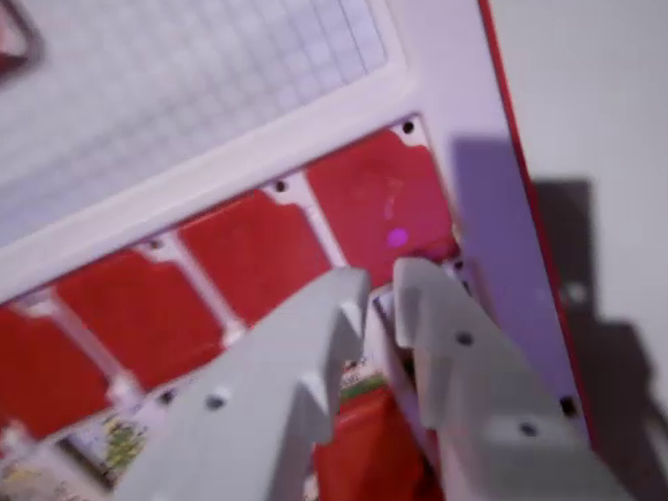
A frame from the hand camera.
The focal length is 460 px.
Q: How far from point (458, 136) is point (632, 427), in centimetres? Tell me briefly.
A: Just about 13.6 cm.
Q: Can you tell how far point (458, 136) is from the camera, in centimetres? Tell me briefly.
A: Around 10.5 cm.
Q: In terms of distance to the camera, which is greater: point (418, 465) or point (632, 427)? Tell me briefly.
A: Point (632, 427) is further away.
Q: Point (116, 161) is it farther from camera than point (660, 297)?
A: no
Q: Let me know whether point (321, 466) is farther from the camera than 20 cm.
A: no
Q: Estimate how far from the lens point (368, 382) is. In centimetres, please. Tell me briefly.
A: 14.2 cm from the camera.
Q: Based on this photo, what's the distance between point (116, 161) and point (660, 297), in centimetres? Tell me briefly.
A: Estimated: 18.7 cm.
